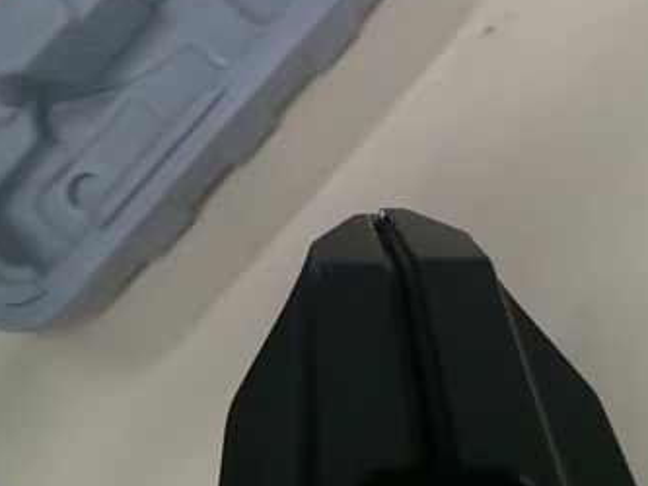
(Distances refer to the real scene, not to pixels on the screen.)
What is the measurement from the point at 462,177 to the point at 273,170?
0.123ft

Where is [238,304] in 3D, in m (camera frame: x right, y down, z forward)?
(-0.017, 0.012, 0.151)

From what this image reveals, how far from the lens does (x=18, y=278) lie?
14.7cm

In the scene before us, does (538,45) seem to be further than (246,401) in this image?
Yes

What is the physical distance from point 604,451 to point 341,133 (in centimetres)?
9.8

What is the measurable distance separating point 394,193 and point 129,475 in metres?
0.075

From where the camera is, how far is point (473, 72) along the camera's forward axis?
0.149 m

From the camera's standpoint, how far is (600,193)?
0.140 meters

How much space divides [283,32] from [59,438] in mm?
92

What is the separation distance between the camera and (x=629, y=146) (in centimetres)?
14.0

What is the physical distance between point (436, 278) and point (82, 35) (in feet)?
0.363

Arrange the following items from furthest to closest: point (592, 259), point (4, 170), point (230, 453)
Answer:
point (4, 170) > point (592, 259) > point (230, 453)

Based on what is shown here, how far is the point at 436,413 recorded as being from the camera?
0.205 ft

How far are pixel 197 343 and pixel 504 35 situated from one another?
8.6 centimetres

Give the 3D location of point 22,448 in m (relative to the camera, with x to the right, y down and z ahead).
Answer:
(-0.061, 0.041, 0.157)

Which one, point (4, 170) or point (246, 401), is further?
point (4, 170)

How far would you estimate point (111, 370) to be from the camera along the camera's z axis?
15.5 centimetres

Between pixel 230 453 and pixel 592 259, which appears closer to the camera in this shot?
pixel 230 453

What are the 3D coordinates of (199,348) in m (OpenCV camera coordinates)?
(-0.024, 0.020, 0.152)

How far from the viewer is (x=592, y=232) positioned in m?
0.139

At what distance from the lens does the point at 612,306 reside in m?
0.136

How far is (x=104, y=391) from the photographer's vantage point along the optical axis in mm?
154

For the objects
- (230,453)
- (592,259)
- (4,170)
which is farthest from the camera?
(4,170)
